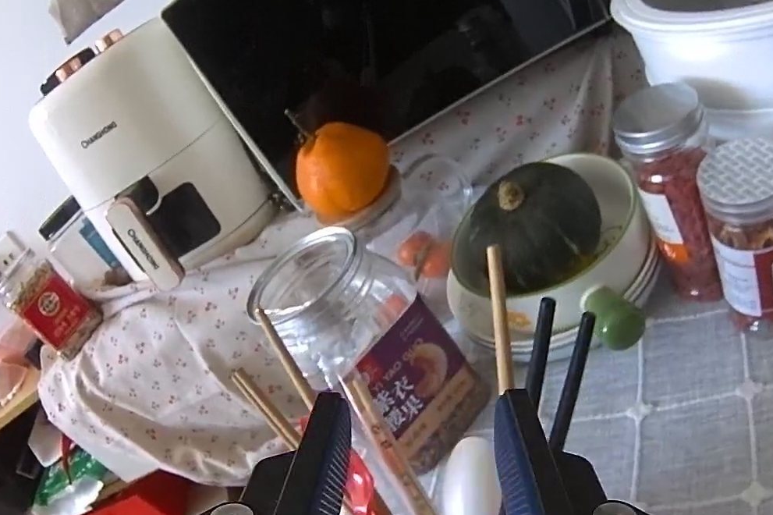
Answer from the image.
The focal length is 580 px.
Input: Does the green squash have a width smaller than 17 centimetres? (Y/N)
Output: Y.
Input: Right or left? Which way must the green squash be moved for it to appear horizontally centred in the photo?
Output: Left.
